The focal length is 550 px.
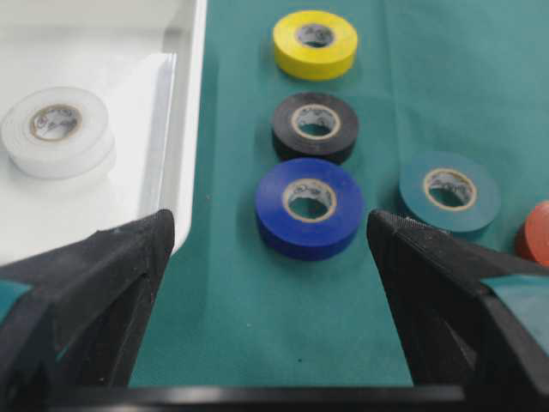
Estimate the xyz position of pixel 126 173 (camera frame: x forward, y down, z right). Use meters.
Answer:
(0.401, -0.021, -0.103)

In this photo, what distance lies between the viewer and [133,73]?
1.528 ft

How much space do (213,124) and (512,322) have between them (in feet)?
1.190

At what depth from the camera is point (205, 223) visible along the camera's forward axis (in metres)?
0.377

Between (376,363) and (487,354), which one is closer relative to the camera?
(487,354)

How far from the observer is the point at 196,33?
0.437m

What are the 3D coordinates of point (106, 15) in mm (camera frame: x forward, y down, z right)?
(489, -168, -144)

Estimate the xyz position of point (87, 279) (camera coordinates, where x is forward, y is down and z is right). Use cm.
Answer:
(10.2, 1.4, -3.3)

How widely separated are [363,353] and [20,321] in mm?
267

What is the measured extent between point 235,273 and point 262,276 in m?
0.018

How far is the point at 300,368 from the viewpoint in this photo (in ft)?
1.047

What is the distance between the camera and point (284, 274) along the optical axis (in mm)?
356

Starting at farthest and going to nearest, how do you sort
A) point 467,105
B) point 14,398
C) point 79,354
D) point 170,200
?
point 467,105
point 170,200
point 79,354
point 14,398

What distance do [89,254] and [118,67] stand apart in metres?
0.387

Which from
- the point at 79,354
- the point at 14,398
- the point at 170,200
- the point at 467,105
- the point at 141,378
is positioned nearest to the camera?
the point at 14,398

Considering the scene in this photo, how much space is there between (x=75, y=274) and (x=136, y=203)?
11.37 inches

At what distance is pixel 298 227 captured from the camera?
0.357 metres

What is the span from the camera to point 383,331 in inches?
13.19

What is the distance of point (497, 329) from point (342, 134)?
0.326 m

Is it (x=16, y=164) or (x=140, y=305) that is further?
(x=16, y=164)

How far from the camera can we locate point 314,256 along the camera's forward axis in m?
0.357

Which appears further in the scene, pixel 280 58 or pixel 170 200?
pixel 280 58

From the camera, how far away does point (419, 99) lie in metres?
0.461
